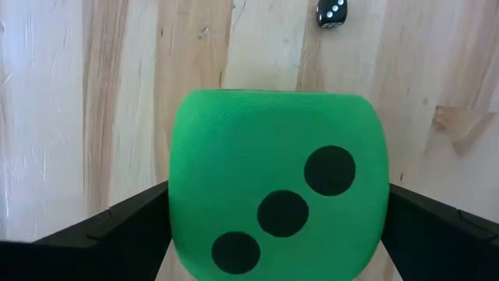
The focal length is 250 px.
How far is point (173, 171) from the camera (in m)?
0.082
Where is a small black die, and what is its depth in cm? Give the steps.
Location: (328, 15)
Edge pixels: (316, 14), (346, 14)
Apparent span = 346 − 316 = 30 px
Physical span ≈ 1.6 cm
Depth = focal length × physical span ÷ apparent span = 250 × 1.6 ÷ 30 = 13.3 cm
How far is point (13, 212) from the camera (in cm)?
16.9
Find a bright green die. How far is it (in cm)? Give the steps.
Location: (279, 161)
Edge pixels: (169, 184), (387, 186)
Apparent span = √((387 − 169)² + (186 − 184)²) = 218 px
Physical span ≈ 7.2 cm
Depth = focal length × physical span ÷ apparent span = 250 × 7.2 ÷ 218 = 8.3 cm
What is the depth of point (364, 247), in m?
0.084
